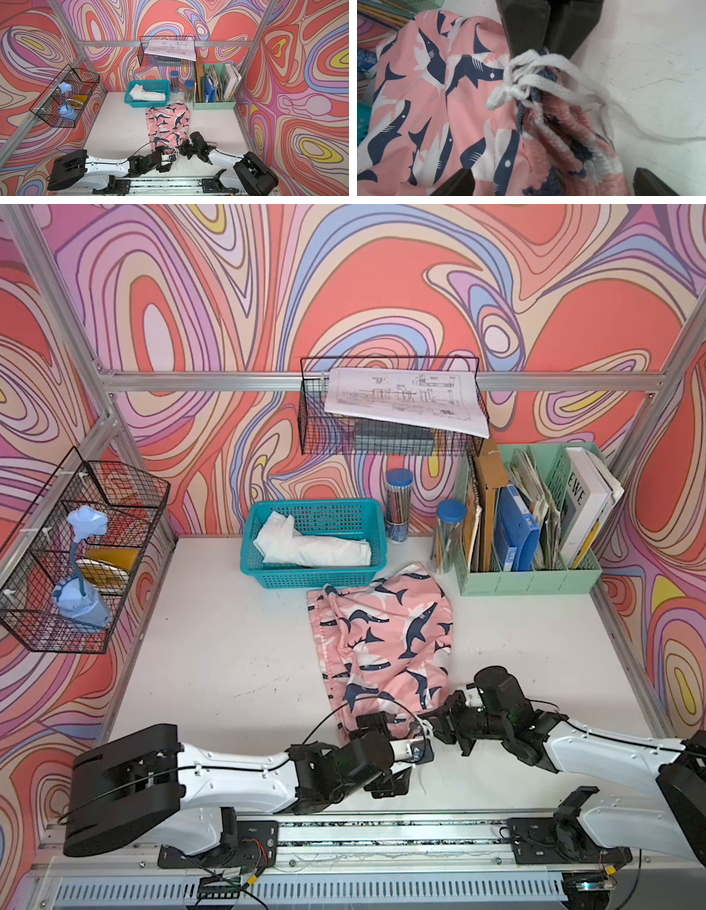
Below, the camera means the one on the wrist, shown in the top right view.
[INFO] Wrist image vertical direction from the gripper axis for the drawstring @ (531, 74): up
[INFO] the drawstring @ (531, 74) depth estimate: 8.8 cm
